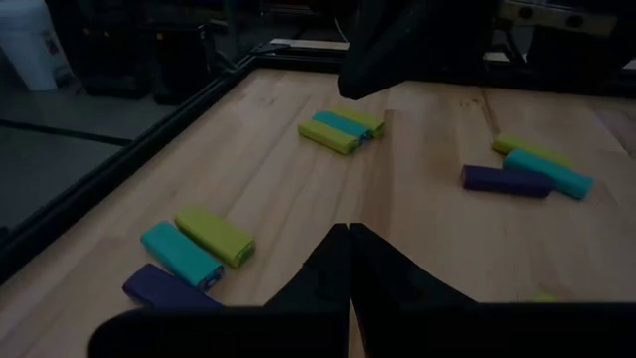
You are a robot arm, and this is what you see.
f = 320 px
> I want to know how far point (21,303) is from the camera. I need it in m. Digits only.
0.228
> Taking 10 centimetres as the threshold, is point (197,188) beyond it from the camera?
yep
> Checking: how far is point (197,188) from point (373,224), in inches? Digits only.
7.1
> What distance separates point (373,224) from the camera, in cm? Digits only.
28.4
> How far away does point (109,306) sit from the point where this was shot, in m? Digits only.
0.225
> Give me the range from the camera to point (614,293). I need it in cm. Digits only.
22.8
